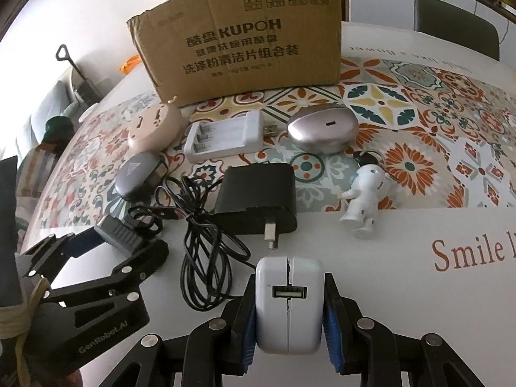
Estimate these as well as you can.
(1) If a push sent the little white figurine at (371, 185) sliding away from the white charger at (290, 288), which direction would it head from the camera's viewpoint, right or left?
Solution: right
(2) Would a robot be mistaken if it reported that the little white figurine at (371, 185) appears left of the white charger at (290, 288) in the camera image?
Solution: yes
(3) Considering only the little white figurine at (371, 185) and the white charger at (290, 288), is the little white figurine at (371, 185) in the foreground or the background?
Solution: the background
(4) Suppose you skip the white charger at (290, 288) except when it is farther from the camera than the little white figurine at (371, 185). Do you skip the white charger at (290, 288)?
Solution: yes
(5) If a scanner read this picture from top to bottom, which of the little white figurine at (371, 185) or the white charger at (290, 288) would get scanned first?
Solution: the little white figurine
